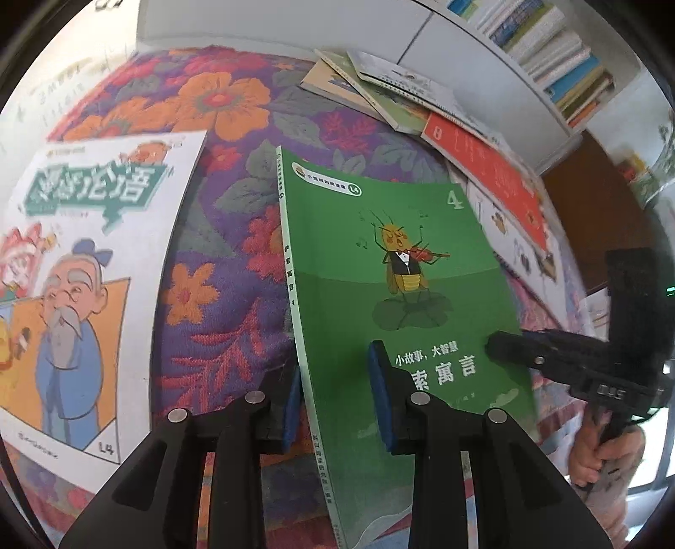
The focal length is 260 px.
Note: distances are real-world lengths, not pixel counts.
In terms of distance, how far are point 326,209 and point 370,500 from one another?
166mm

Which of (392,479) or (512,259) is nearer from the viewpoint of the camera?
(392,479)

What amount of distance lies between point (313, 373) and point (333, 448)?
0.126 ft

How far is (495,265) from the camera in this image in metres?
0.17

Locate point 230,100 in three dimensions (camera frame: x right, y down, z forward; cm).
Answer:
(-9.2, -16.0, 17.5)

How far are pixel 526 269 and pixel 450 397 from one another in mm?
199

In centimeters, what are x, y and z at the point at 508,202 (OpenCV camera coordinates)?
(21.2, -9.7, 25.5)

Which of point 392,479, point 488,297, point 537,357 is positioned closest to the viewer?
point 392,479

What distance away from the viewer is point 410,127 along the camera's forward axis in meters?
0.23

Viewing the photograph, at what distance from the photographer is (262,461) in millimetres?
95

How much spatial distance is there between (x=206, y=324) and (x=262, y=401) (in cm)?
5.3

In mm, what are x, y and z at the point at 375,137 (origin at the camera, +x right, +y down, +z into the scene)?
(40, -141, 224)

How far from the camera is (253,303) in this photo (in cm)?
12.3

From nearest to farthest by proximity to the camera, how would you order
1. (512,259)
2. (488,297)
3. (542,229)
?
(488,297), (512,259), (542,229)

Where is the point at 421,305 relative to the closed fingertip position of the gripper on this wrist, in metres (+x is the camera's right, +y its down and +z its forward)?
(0.052, -0.020, 0.018)

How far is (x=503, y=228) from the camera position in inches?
9.42

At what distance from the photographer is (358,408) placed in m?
0.12

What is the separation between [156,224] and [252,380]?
3.70 inches

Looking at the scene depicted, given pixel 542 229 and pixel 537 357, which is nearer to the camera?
pixel 537 357

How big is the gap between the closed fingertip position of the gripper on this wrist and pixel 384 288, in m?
0.05

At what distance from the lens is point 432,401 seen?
7.4 cm

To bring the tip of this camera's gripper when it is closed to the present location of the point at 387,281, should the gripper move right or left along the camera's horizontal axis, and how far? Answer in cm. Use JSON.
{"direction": "right", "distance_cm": 3.1}

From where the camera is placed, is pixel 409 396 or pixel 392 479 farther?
pixel 392 479

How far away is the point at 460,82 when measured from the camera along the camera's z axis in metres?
0.36

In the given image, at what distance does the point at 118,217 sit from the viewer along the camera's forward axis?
10.3cm

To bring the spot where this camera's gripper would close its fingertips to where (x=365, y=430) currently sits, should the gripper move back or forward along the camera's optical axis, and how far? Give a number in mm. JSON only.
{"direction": "back", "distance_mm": 19}

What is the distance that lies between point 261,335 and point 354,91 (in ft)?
0.93
